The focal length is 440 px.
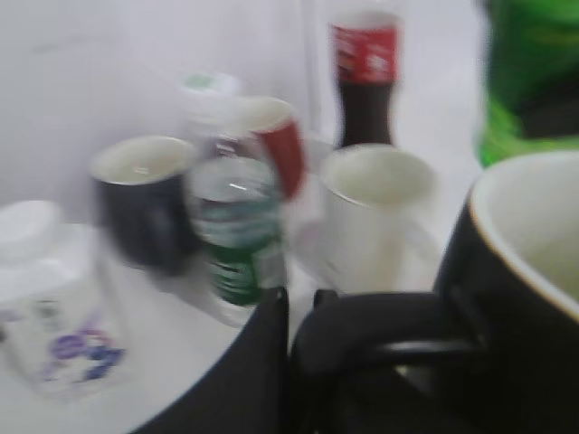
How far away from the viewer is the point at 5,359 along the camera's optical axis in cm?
31.4

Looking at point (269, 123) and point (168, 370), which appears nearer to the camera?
point (168, 370)

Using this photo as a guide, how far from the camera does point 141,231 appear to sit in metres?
0.342

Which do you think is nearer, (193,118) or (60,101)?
(193,118)

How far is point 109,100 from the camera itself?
0.400 meters

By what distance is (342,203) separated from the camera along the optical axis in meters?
0.306

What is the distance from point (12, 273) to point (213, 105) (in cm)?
13.8

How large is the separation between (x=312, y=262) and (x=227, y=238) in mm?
116

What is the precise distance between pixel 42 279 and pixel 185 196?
0.125m

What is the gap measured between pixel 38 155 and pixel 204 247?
194 mm

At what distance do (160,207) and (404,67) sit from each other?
447 mm

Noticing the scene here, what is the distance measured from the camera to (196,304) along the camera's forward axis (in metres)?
0.342

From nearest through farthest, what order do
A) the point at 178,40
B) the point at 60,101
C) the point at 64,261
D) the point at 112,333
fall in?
1. the point at 64,261
2. the point at 112,333
3. the point at 60,101
4. the point at 178,40

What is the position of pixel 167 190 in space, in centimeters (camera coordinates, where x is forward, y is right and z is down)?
(33.7, -9.2, -0.9)

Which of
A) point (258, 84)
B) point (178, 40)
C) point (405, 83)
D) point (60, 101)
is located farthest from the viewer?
point (405, 83)

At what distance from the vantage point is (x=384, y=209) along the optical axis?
292mm

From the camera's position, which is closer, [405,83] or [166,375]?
[166,375]

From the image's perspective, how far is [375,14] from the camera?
1.246 ft

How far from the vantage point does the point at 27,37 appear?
0.342 metres

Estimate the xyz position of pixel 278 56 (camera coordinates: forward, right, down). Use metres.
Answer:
(0.491, -0.013, -0.160)

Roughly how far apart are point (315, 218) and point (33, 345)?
24.7 cm

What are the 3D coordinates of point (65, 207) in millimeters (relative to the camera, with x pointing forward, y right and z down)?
(414, -207, 5)

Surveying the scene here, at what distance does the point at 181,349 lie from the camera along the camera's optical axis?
0.309 meters
